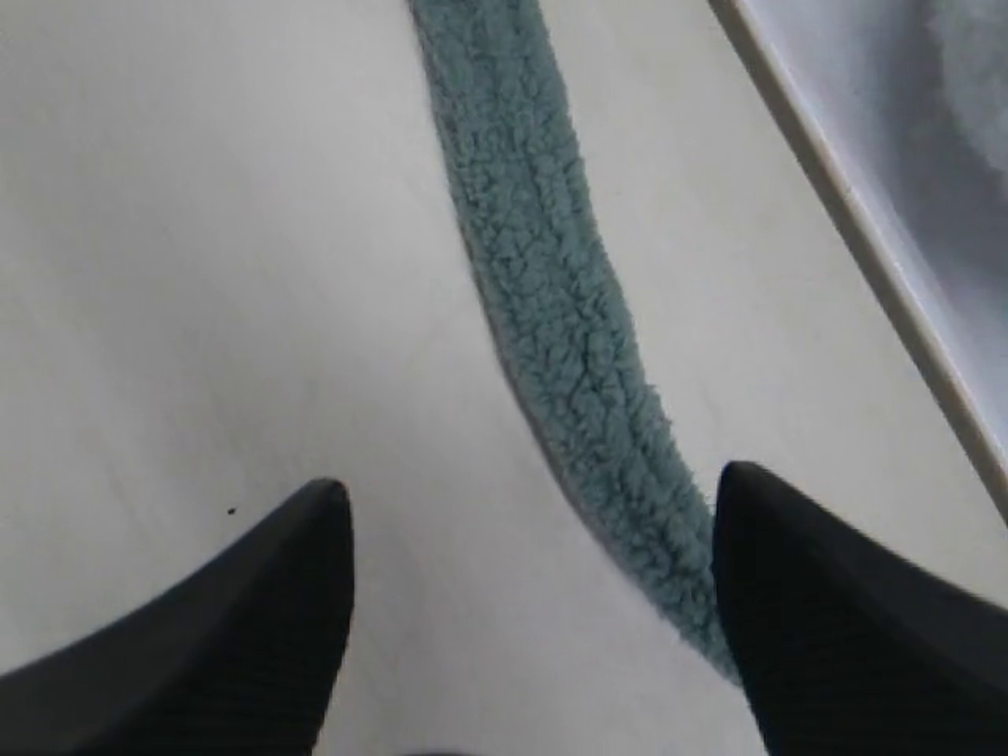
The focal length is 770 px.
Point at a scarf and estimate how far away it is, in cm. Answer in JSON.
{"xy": [544, 284], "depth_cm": 20.1}
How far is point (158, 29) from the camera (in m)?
0.197
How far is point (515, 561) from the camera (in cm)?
20.1
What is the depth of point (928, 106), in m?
0.209
